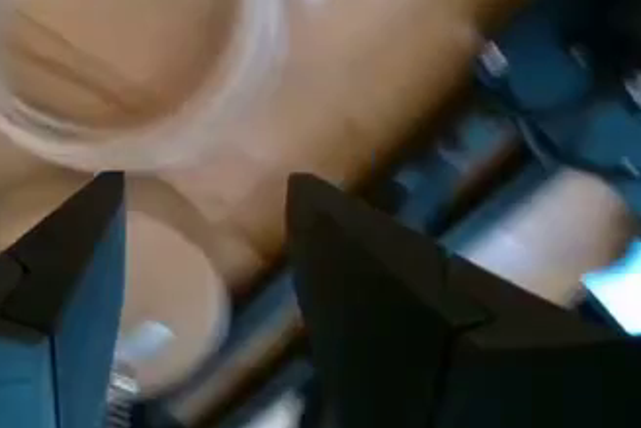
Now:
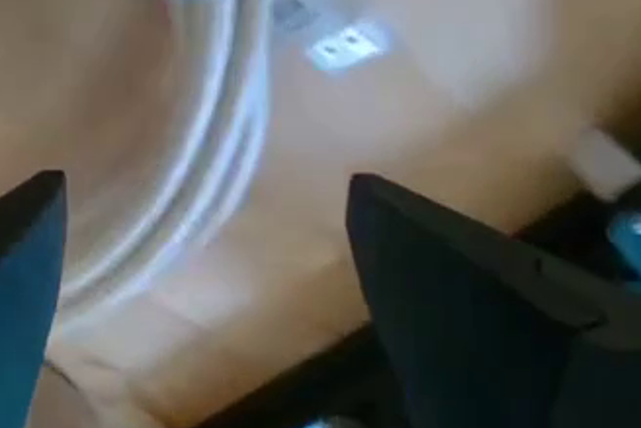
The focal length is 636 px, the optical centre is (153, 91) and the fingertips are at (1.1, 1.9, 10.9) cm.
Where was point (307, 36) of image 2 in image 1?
out of view
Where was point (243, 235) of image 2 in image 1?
[280, 97]
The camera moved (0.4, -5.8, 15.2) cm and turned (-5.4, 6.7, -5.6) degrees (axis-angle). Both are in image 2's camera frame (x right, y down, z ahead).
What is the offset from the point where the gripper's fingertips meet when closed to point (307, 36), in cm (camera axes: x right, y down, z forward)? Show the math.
Same point in image 1: out of view, so can't triangulate
Depth by eye ≈ 13.6 cm
Right of the camera = (x - centre x) · depth / focal length = (307 - 153) · 13.6 / 636 = 3.3 cm
Down from the camera = (y - centre y) · depth / focal length = (36 - 91) · 13.6 / 636 = -1.2 cm
Offset = (right, down, depth) - fingertips = (3.3, -1.2, 13.6) - (1.1, 1.9, 10.9) = (2.2, -3.1, 2.7) cm
Is that point where the fingertips would close? no
